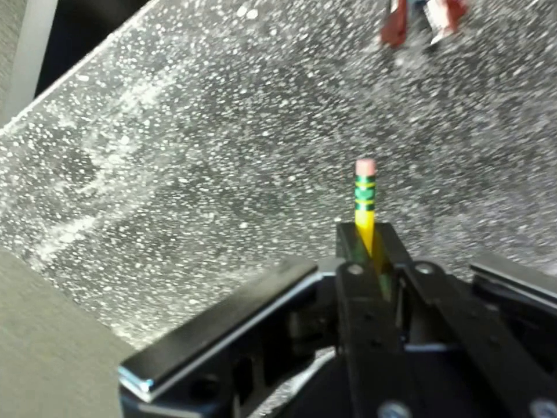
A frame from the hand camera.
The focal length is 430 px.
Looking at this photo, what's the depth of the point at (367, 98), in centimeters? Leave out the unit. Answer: 30.9
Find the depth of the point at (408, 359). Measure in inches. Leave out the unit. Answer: 3.4
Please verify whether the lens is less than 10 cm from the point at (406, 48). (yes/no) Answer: No
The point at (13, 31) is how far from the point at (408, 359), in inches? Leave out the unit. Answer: 50.2
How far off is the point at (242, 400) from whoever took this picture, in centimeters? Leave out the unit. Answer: 9.3
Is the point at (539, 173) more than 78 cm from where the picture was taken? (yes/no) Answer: No
